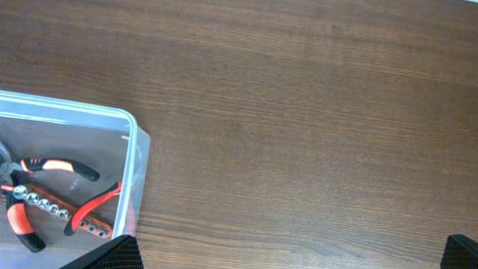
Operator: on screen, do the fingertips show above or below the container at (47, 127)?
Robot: below
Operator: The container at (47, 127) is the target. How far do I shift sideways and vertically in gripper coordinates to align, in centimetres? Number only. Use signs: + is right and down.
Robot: [-31.5, 8.8]
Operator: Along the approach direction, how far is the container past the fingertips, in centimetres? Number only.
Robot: 30.1
